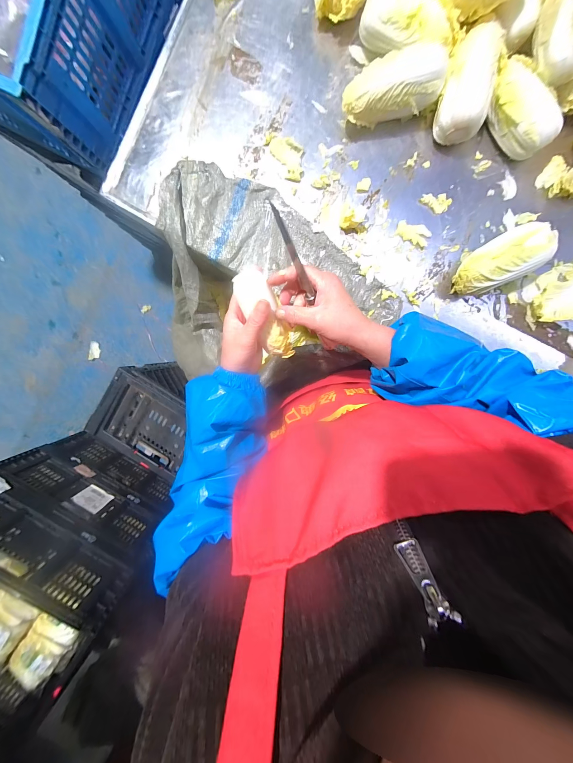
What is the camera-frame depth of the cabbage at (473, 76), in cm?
41.6
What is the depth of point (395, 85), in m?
0.383
